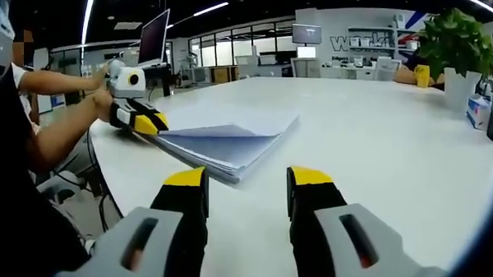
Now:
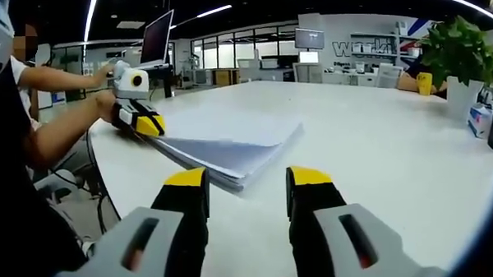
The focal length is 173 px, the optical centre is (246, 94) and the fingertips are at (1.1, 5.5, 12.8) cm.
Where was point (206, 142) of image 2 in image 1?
[204, 137]
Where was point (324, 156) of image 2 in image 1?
[321, 148]
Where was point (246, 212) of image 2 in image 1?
[243, 205]
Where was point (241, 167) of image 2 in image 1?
[238, 159]
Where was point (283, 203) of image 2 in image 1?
[281, 198]
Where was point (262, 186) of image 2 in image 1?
[259, 178]
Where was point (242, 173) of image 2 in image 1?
[239, 164]
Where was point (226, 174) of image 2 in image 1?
[222, 166]
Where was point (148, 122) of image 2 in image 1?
[146, 121]
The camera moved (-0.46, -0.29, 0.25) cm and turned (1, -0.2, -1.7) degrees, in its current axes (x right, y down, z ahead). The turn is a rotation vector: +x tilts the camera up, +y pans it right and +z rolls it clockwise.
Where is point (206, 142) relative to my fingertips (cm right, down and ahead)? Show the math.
Same point in image 1: (204, 137)
Lens distortion: small
Without the rotation = (204, 137) rotated by (-1, 0.2, 1.7) degrees = (203, 139)
Disparity in x = 203 - 206 = -3 px, too small to triangulate
Estimated depth ≈ 25.9 cm
Right of the camera ≈ -6.3 cm
Down from the camera ≈ 7.6 cm
Offset = (right, down, depth) - fingertips = (-6.3, 7.6, 25.9) - (1.1, 5.5, 12.8) = (-7.4, 2.1, 13.1) cm
Would closing now pinch that exact spot? no
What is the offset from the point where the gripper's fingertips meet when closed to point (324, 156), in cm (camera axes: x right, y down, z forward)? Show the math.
Same point in image 1: (321, 148)
Lens distortion: too large to triangulate
Estimated depth ≈ 22.6 cm
Right of the camera ≈ 11.5 cm
Down from the camera ≈ 9.2 cm
Offset = (right, down, depth) - fingertips = (11.5, 9.2, 22.6) - (1.1, 5.5, 12.8) = (10.4, 3.7, 9.8) cm
Would closing now pinch that exact spot? no
